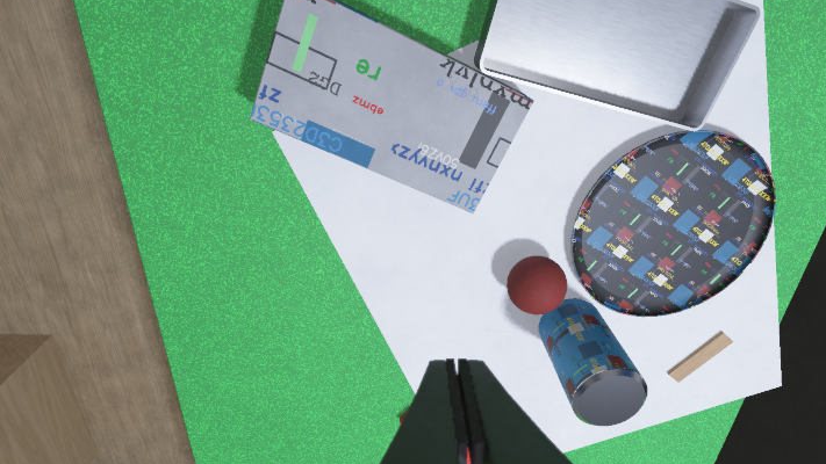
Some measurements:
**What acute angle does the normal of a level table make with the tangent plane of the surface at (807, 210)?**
90 degrees

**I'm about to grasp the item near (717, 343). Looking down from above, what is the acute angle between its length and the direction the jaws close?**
50 degrees

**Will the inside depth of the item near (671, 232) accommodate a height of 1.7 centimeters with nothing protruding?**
no

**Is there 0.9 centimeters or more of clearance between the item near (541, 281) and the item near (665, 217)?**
yes

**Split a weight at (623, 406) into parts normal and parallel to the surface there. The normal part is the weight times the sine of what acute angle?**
90 degrees

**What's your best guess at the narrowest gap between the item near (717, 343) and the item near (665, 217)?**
6.2 centimeters

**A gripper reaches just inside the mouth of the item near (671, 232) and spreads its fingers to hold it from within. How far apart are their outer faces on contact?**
18.9 centimeters

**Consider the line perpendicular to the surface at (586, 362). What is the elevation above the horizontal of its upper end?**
0 degrees

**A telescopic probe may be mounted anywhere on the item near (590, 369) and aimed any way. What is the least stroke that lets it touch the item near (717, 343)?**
11.4 centimeters

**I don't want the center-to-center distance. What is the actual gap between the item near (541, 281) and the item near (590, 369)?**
1.9 centimeters

